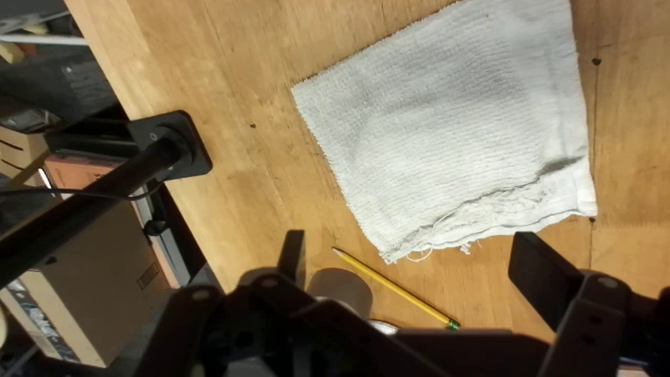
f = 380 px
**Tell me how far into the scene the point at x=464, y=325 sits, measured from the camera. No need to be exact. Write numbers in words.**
Four hundred sixty-seven millimetres.

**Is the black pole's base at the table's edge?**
Yes, it is

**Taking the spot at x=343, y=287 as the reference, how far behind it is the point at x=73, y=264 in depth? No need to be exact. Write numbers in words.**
Four hundred thirty-three millimetres.

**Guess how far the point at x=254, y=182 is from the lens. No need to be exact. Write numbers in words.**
Four hundred thirty-five millimetres.

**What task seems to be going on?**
Possibly handling or folding a cloth

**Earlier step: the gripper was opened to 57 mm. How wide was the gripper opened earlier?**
57 mm

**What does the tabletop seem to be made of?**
Wood

